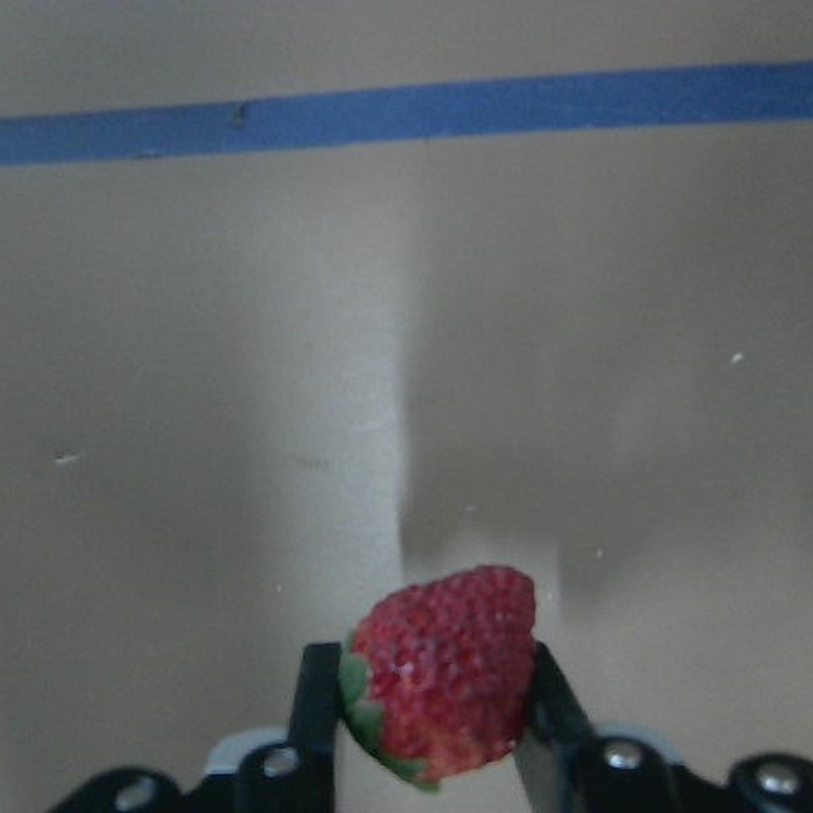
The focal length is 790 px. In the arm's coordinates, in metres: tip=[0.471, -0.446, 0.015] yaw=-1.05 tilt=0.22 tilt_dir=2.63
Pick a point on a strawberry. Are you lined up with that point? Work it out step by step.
Strawberry: pixel (446, 664)
Going straight down, the gripper lands at: (426, 692)
Error right in the image ≈ 0.006 m
Error up in the image ≈ 0.021 m
Image right, in the arm's axes = (cos(yaw), sin(yaw)) = (cos(-1.05), sin(-1.05)) = (0.498, -0.867)
Image up, in the arm's axes = (-sin(yaw), cos(yaw)) = (0.867, 0.498)
Move = error right × image right + error up × image up = 0.006 × (0.498, -0.867) + 0.021 × (0.867, 0.498) = (0.021, 0.005) m
Goal = tip + move = (0.471, -0.446) + (0.021, 0.005) = (0.492, -0.441) m
Length of the move = √(0.021² + 0.005²) = 0.022 m
Lined up (within 0.02 m)? 0.022 ≥ 0.02, so no
